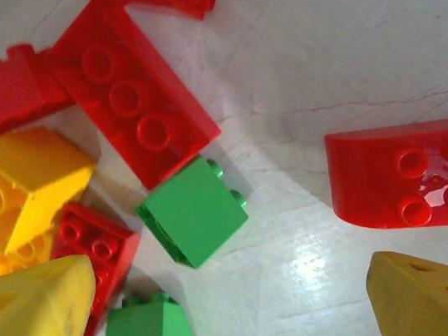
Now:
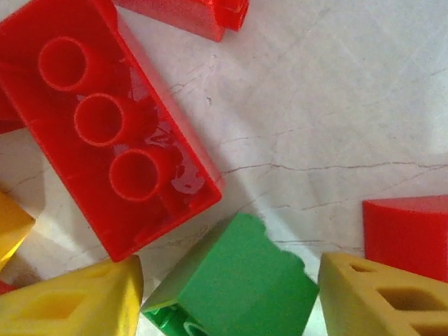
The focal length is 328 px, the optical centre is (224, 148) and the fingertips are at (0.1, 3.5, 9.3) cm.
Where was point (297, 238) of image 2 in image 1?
[276, 166]
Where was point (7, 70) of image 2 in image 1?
[64, 72]
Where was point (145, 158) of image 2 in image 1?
[157, 122]
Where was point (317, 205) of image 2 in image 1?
[289, 141]
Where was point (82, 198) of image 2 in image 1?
[122, 150]
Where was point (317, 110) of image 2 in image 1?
[282, 66]
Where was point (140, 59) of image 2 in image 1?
[145, 52]
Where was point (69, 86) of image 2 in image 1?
[103, 77]
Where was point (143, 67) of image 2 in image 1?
[148, 58]
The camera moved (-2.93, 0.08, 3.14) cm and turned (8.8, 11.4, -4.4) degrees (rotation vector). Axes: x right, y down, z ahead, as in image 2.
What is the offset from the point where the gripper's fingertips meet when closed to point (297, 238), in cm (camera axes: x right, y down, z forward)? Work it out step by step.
Same point in image 1: (276, 166)
Lens distortion: small
Without the rotation = (276, 166) rotated by (-8.8, -11.4, 4.4) degrees = (207, 218)
Shift in x = 207 - 297 = -90 px
Pixels from centre = 207 - 224 = -17 px
Depth = (focal length · move right - pixels from centre · move ahead) / shift = (328 · (-2.93) - (-17) · 3.14) / (-90) = (-961.04 - (-53.38)) / (-90) = -907.66 / (-90) = 10.1 cm
Right of the camera = (x - centre x) · depth / focal length = (297 - 224) · 10.1 / 328 = 2.2 cm
Down from the camera = (y - centre y) · depth / focal length = (238 - 148) · 10.1 / 328 = 2.8 cm
From the fingertips = (right, down, depth) - fingertips = (2.2, 2.8, 10.1) - (0.1, 3.5, 9.3) = (2.1, -0.7, 0.8) cm
Would the fingertips close on that exact spot? maybe
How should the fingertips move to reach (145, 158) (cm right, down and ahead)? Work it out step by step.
Same point in image 1: (157, 122)
Lens distortion: small
Without the rotation = (157, 122) rotated by (-8.8, -11.4, 4.4) degrees = (86, 165)
Shift in x = 86 - 145 = -59 px
Pixels from centre = 86 - 224 = -138 px
Depth = (focal length · move right - pixels from centre · move ahead) / shift = (328 · (-2.93) - (-138) · 3.14) / (-59) = (-961.04 - (-433.32)) / (-59) = -527.72 / (-59) = 8.9 cm
Right of the camera = (x - centre x) · depth / focal length = (145 - 224) · 8.9 / 328 = -2.1 cm
Down from the camera = (y - centre y) · depth / focal length = (158 - 148) · 8.9 / 328 = 0.3 cm
From the fingertips = (right, down, depth) - fingertips = (-2.1, 0.3, 8.9) - (0.1, 3.5, 9.3) = (-2.2, -3.2, -0.4) cm
Would the fingertips close on that exact spot? no
